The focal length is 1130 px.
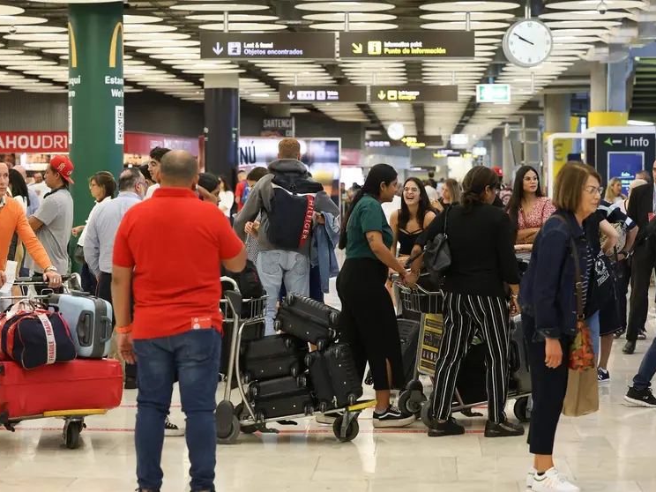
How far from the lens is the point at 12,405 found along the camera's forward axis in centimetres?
596

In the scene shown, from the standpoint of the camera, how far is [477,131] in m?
55.5

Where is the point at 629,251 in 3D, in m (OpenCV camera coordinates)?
(2.62, 0.05, 9.80)

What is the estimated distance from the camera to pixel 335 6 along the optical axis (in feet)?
47.5

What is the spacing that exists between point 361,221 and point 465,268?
0.71 meters

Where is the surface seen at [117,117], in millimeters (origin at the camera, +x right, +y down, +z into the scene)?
(-2290, -1397, 12339)

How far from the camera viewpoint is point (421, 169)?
79.7 metres

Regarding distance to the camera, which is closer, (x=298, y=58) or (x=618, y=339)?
(x=618, y=339)

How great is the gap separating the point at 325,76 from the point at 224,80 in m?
2.45

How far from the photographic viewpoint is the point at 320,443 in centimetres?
621

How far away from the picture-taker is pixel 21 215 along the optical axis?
7.01 m

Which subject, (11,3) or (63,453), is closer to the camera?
(63,453)

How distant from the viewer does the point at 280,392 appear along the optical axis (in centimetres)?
615

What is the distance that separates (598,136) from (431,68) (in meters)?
6.98

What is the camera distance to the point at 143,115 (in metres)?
33.4

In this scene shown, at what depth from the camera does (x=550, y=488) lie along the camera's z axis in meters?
4.93

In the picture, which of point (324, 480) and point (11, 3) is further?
point (11, 3)

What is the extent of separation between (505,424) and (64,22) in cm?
1266

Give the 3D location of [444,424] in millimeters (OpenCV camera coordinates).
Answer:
(657, 1004, 6337)

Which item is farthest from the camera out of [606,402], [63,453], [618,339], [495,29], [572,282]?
[495,29]

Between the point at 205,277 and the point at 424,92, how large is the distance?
15.5 m

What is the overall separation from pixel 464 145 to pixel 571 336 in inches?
2109

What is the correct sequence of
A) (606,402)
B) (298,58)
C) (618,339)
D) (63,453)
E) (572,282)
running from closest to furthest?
(572,282) → (63,453) → (606,402) → (618,339) → (298,58)
